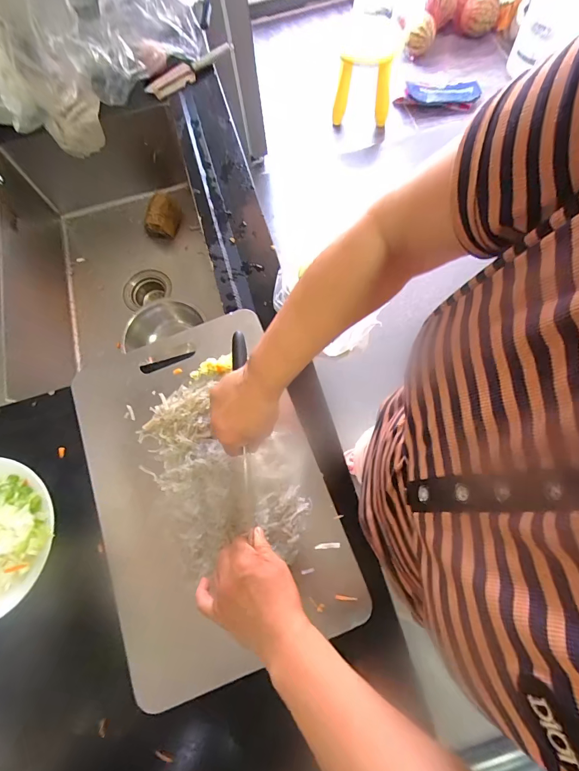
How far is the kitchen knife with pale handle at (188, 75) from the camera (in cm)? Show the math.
Edge pixels: (148, 94), (231, 45)
True size ≈ 19.3 cm
Size in pixels = sqrt((231 - 148)^2 + (94 - 45)^2) = 96 px
Focal length ≈ 350 px
Depth = focal length * true size / size in pixels = 350 * 19.3 / 96 = 70.4 cm
